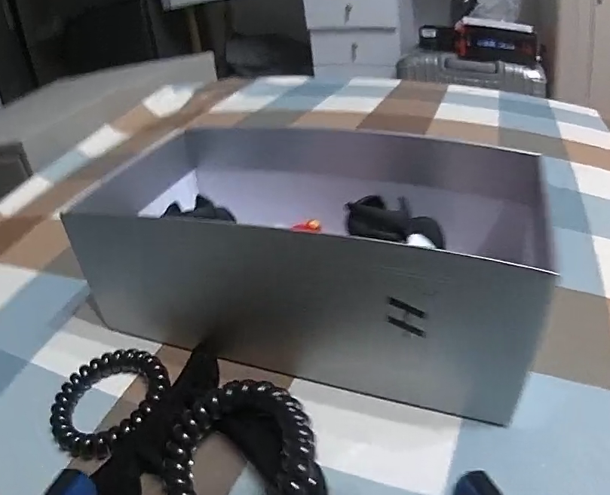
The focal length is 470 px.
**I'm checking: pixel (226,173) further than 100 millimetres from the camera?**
Yes.

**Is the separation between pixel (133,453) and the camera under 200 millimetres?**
Yes.

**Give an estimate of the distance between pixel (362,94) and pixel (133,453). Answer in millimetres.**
Approx. 481 millimetres.

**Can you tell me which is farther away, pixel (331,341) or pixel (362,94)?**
Pixel (362,94).

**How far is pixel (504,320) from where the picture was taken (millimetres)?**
Approx. 122 millimetres.

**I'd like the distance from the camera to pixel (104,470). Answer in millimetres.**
Approx. 126 millimetres.

